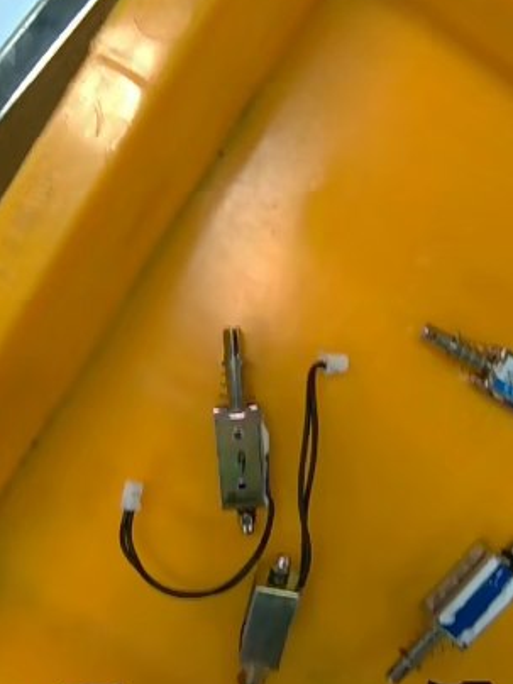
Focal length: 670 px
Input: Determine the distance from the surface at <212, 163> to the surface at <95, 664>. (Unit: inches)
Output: 6.5 inches
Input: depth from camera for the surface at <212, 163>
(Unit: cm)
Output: 20.6 centimeters
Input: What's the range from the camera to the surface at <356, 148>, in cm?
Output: 20.5 centimeters
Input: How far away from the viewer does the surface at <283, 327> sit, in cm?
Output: 20.7 centimeters
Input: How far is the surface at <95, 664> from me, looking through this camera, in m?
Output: 0.213 meters
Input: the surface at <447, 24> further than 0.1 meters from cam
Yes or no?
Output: yes
